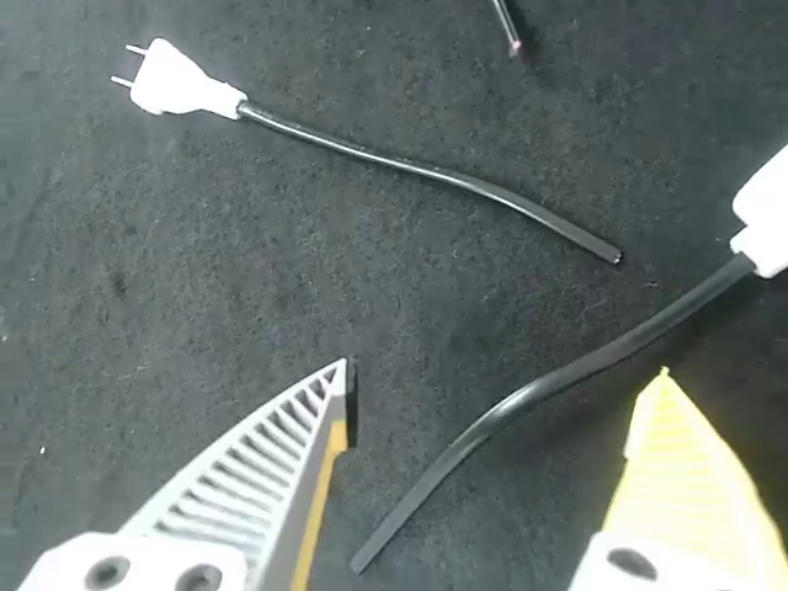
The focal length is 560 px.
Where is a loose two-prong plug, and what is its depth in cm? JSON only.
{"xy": [172, 85], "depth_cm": 19.2}
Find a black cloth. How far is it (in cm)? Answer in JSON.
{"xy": [308, 270], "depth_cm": 17.5}
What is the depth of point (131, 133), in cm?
20.5
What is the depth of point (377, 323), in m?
0.17
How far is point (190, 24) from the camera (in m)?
0.20
